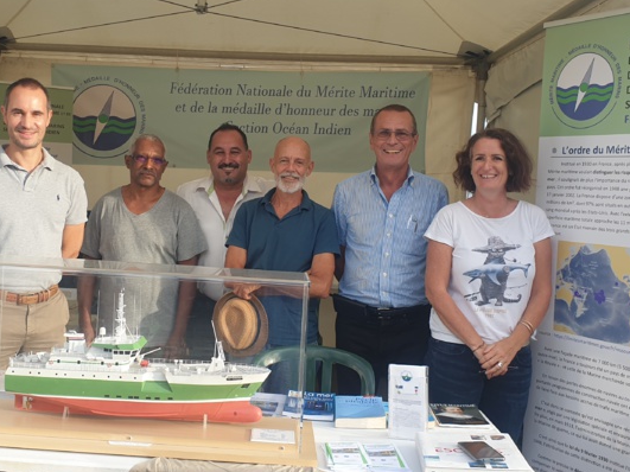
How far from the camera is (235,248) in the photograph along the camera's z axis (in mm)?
3430

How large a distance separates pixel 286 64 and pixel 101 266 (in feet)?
15.4

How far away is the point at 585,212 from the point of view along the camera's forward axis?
3741 mm

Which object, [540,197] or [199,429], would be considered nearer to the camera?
[199,429]

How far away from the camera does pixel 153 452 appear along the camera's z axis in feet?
7.20

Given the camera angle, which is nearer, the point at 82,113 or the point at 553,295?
the point at 553,295

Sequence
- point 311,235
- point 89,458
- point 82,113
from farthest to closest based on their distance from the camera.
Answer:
1. point 82,113
2. point 311,235
3. point 89,458

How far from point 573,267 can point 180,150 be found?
4.19 m

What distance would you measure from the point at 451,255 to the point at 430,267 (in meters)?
0.11

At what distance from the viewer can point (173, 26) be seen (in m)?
6.17

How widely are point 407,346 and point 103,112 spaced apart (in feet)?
14.0

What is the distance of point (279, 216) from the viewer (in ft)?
11.6

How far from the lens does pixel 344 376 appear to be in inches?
129

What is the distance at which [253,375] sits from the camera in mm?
2339

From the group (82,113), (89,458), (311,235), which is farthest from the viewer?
(82,113)

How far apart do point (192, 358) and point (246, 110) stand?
480 cm

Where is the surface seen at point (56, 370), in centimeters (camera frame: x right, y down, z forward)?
(-84, 44, 225)

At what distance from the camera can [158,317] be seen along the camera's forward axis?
92.0 inches

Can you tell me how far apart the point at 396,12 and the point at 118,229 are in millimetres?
3340

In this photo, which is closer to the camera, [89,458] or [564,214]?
[89,458]

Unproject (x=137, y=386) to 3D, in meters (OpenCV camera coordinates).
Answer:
(-0.57, 0.48, 2.26)

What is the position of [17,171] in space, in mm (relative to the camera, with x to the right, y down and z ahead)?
(-1346, -293, 3111)

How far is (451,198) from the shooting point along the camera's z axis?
708 centimetres
